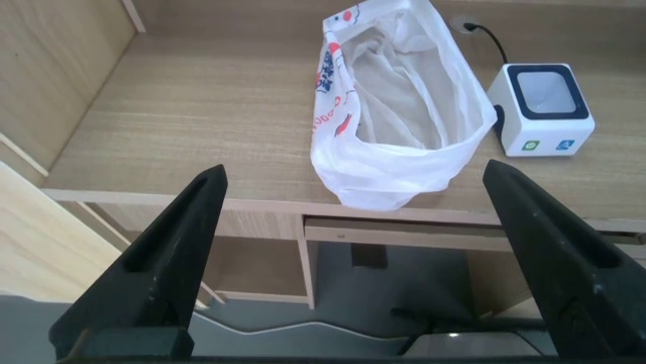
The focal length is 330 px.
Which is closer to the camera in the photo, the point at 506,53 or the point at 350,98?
the point at 350,98

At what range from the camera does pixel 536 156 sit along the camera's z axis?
1.376ft

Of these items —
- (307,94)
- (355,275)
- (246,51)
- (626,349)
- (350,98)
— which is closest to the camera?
(626,349)

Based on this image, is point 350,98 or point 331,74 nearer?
point 350,98

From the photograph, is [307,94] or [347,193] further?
[307,94]

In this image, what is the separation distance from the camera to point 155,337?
0.064 m

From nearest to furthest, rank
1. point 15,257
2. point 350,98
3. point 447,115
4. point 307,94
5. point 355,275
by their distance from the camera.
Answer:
point 350,98, point 447,115, point 307,94, point 15,257, point 355,275

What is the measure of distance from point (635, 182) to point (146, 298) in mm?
550

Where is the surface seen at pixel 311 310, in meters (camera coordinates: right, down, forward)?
(-0.031, 0.359, 0.964)

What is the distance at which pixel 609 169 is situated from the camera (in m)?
0.420

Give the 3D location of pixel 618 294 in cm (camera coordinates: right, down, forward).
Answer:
(6.4, 2.3, 7.1)

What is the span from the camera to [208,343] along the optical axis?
2.995ft

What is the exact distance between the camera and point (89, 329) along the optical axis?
67 millimetres

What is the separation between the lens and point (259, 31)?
55.9 cm

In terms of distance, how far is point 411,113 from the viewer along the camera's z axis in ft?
1.436

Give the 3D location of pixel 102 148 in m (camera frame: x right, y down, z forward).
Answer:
(-0.280, -0.050, 0.418)

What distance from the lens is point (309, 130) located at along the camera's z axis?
17.30 inches

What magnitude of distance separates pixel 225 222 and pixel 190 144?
0.119 meters

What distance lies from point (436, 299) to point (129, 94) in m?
0.930

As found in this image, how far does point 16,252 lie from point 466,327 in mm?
1065

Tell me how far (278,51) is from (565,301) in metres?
0.529

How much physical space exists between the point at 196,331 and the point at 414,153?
0.888 m

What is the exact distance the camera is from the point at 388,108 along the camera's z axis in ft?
1.433
